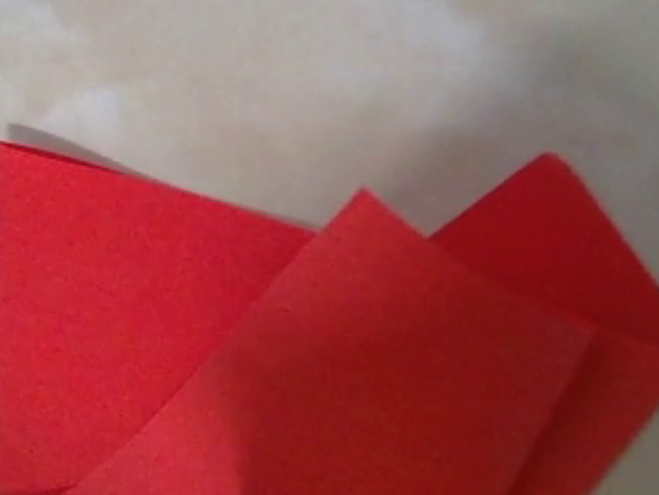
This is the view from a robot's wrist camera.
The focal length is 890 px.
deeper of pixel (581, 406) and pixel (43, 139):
Pixel (43, 139).
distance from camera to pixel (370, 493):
8.0cm.
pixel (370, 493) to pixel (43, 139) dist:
5.5cm.
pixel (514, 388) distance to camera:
7.1cm.
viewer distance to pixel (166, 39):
8.8cm.
